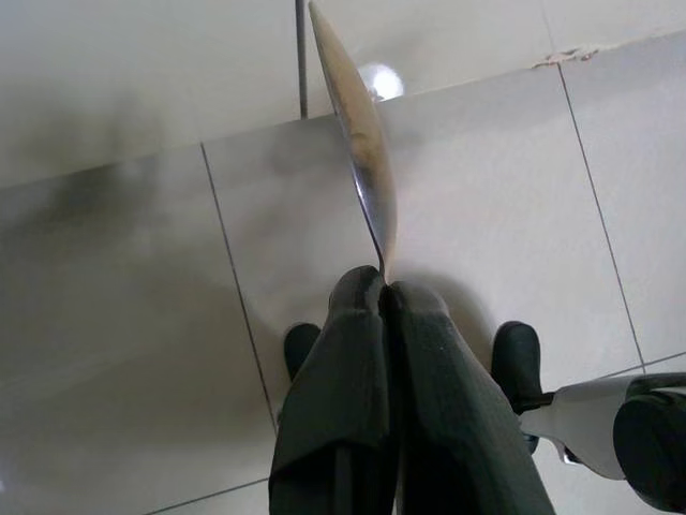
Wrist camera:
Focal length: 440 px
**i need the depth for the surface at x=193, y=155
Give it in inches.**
25.5 inches

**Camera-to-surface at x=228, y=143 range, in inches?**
25.7 inches

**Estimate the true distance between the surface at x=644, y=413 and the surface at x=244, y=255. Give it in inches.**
20.3 inches

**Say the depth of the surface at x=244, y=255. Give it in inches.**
25.7 inches

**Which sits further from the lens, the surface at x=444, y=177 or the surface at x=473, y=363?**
The surface at x=444, y=177

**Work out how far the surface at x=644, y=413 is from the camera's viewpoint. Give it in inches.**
13.6 inches

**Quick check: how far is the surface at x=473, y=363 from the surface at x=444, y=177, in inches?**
25.4 inches

